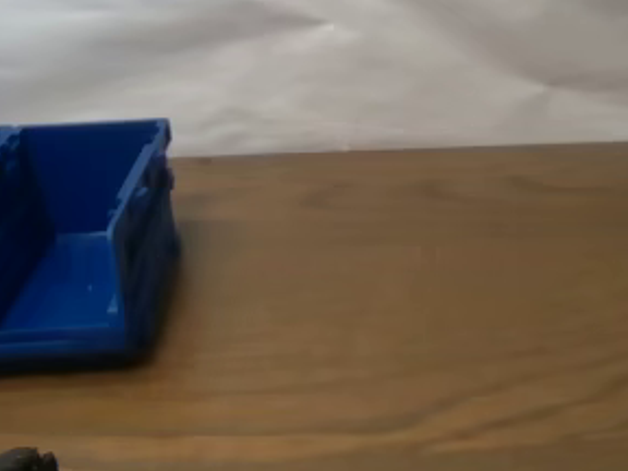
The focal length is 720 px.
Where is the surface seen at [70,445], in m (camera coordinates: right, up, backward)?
(-0.109, -0.096, -0.340)

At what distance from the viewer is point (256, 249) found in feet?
1.594

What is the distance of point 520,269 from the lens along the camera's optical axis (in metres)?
0.445

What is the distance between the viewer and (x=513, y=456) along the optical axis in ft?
1.021

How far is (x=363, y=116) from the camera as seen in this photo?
588 mm

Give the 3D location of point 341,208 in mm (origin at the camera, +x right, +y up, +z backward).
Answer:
(22, 20, -530)

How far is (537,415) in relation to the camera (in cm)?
33.3

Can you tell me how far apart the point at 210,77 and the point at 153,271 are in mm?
209

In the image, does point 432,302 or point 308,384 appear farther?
point 432,302

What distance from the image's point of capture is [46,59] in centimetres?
56.7

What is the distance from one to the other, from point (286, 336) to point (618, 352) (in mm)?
181

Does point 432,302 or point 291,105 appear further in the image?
point 291,105

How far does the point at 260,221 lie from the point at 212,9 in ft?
0.539

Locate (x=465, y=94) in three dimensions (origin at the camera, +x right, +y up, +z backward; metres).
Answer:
(0.126, 0.116, -0.578)

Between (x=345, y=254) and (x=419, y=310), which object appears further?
(x=345, y=254)

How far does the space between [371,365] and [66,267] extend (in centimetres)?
21.9

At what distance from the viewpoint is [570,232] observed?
483 millimetres

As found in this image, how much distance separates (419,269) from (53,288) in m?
0.225

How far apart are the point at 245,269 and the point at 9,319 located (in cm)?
13.7

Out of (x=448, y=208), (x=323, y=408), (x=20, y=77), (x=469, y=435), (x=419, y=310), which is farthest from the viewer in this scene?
(x=20, y=77)

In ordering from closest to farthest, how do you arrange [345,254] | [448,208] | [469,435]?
[469,435], [345,254], [448,208]

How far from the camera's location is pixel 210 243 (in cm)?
49.8

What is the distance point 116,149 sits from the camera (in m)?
0.482
